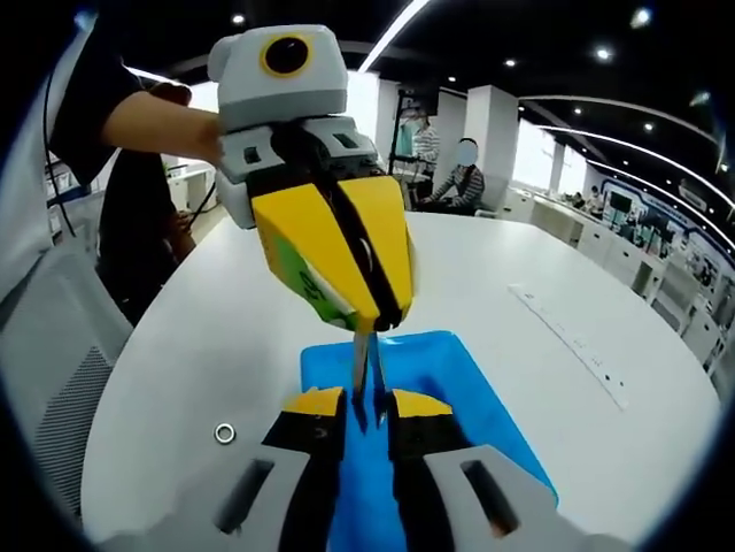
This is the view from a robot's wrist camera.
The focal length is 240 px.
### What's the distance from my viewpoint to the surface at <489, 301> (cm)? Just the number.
32.8

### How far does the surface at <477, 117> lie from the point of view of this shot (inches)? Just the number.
126.2

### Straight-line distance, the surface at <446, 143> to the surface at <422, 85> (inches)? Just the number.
118.2

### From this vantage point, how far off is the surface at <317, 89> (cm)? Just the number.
10.2

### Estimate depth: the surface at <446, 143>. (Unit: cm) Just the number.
388.9

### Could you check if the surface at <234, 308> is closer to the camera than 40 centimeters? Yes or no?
Yes.

